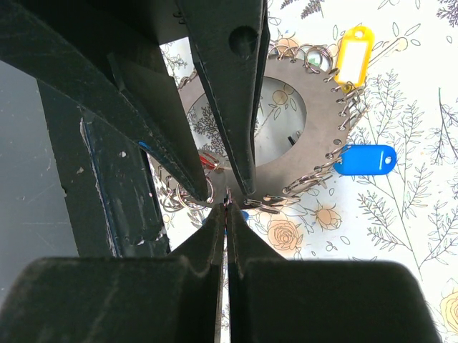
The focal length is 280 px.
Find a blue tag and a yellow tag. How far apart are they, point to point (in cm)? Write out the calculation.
Blue tag: pixel (365, 159), depth ≈ 20.2 cm
Yellow tag: pixel (354, 50), depth ≈ 20.7 cm
Offset across the image ≈ 8.2 cm
Depth offset = 20.7 - 20.2 = 0.5 cm
Distance = sqrt(offset across the image^2 + depth offset^2) = sqrt(8.2^2 + 0.5^2) = 8.2 cm
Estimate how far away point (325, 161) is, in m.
0.161
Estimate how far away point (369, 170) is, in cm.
20.3
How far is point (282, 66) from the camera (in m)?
0.194
